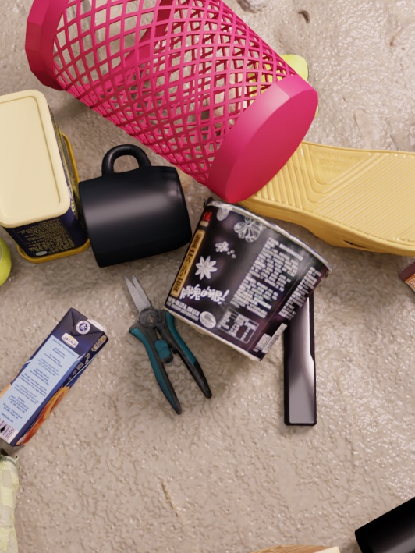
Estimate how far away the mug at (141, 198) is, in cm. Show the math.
Edges: (119, 144), (146, 257)
Real size ≈ 11.3 cm
Apparent size = sqrt((146 - 119)^2 + (257 - 144)^2) = 116 px
Focal length ≈ 720 px
Depth = focal length * real size / apparent size = 720 * 11.3 / 116 = 70.1 cm
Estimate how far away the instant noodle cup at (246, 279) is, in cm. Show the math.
Edges: (204, 206), (329, 272)
Real size ≈ 13.1 cm
Apparent size = sqrt((329 - 204)^2 + (272 - 206)^2) = 141 px
Depth = focal length * real size / apparent size = 720 * 13.1 / 141 = 66.9 cm
